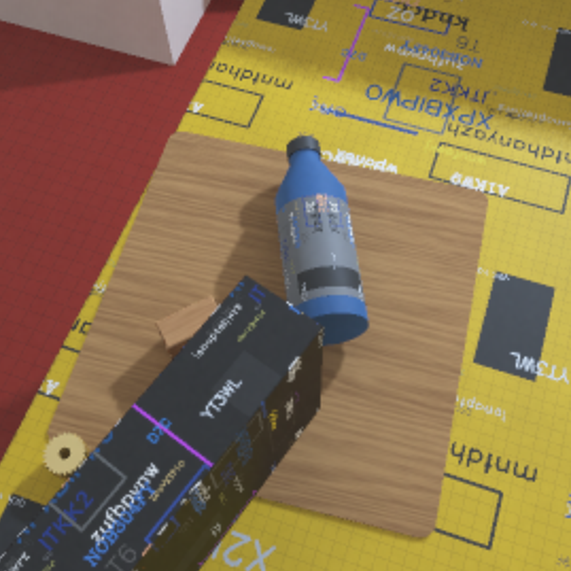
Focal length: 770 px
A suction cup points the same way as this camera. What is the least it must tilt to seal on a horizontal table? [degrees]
27
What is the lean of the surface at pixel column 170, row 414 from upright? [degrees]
90
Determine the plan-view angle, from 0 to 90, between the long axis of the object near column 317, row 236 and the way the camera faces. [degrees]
3
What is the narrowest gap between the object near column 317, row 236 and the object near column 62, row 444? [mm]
173
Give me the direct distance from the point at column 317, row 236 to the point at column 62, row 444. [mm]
246
